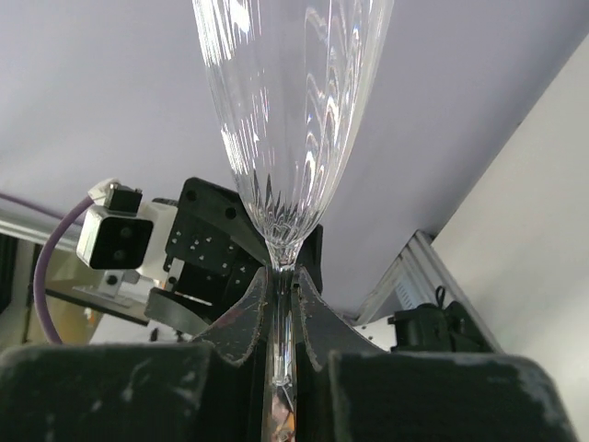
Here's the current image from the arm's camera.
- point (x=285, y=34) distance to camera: 9.1 cm
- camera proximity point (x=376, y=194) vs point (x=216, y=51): point (x=216, y=51)
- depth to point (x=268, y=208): 11.0 cm
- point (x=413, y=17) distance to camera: 58.2 cm
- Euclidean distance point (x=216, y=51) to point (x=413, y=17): 60.6 cm
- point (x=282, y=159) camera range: 10.4 cm
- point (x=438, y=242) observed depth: 72.6 cm
